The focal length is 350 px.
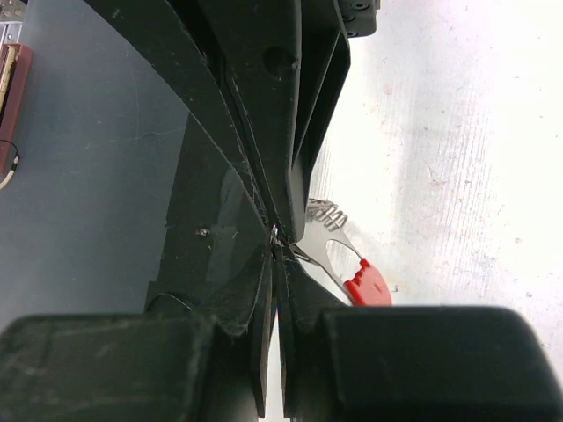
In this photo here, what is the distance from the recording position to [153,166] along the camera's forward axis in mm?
426

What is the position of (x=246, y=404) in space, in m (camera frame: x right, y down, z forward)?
(-0.006, 0.036, 0.064)

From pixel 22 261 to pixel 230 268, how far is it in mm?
344

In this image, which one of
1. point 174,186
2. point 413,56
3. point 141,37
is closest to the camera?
point 141,37

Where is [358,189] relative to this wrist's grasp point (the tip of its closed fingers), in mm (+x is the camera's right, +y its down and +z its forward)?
(78, -38, 183)

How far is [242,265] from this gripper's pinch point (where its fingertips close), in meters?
0.223

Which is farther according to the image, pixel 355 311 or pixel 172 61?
pixel 172 61

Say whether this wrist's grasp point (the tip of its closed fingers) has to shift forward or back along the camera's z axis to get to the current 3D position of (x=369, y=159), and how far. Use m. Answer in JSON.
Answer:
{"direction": "forward", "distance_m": 0.183}

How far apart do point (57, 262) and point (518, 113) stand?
1.832 feet

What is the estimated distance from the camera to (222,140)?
0.108m

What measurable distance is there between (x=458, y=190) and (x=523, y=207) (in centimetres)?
5.1

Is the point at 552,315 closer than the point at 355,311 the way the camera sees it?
No

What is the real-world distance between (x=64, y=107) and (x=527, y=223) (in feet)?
1.914

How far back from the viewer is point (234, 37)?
79 millimetres

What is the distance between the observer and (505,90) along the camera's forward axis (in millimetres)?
297

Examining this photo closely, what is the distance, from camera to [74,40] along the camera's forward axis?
0.511 m

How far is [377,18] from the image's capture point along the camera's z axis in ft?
1.137

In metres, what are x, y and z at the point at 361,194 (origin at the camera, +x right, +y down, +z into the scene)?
(0.078, -0.014, 0.331)

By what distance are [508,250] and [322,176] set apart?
173 millimetres

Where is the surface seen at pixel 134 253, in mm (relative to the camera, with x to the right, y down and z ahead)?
(-177, 54, 421)

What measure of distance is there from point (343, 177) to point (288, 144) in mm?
242

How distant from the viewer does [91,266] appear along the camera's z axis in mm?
444

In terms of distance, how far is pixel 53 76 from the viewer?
0.518m

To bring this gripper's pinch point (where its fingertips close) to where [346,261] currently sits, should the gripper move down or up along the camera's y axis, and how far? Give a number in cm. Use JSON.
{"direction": "down", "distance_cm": 3.1}

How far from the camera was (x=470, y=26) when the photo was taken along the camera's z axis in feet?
1.029

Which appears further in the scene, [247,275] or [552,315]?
[552,315]

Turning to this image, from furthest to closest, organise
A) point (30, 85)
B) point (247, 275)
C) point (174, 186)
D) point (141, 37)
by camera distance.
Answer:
point (30, 85)
point (174, 186)
point (247, 275)
point (141, 37)
